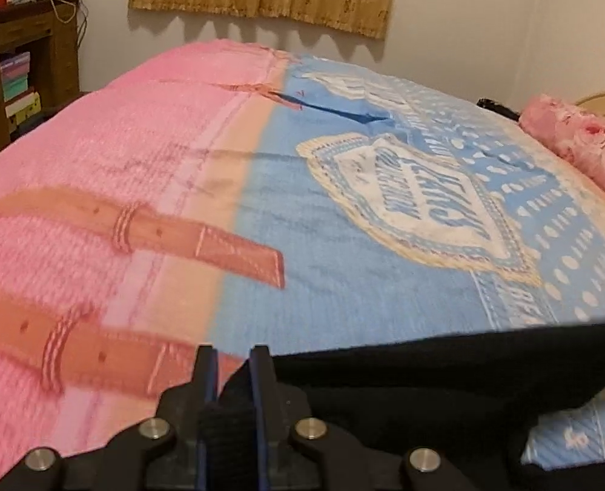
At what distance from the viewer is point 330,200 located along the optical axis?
1.323ft

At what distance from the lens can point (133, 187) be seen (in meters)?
0.30

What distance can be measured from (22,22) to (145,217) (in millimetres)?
1778

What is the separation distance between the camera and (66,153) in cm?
31.8

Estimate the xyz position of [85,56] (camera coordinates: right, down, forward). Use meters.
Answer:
(-1.302, -1.237, 1.818)

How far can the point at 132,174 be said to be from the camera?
316 millimetres

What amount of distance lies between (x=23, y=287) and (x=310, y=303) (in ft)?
0.69

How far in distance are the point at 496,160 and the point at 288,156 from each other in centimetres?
58.0

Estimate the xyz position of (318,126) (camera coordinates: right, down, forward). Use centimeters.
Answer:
(3.0, -19.2, 58.0)

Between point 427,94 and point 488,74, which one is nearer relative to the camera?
point 427,94

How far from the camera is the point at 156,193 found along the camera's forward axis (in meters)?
0.31

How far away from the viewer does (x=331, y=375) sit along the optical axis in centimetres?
12.2

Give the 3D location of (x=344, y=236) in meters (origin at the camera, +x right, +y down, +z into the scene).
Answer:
(0.042, -0.009, 0.363)

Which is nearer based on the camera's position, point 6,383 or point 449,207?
point 6,383

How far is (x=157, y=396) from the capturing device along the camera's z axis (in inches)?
7.32

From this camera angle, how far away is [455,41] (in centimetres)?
190.7

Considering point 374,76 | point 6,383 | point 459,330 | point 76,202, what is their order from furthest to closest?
point 374,76 → point 459,330 → point 76,202 → point 6,383

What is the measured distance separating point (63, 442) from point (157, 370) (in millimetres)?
72

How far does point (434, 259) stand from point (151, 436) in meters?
0.36

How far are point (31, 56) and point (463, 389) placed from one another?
7.360 feet

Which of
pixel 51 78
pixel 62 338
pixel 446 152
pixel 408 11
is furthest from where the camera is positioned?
pixel 408 11

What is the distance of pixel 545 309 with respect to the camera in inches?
14.32

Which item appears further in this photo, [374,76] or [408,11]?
[408,11]
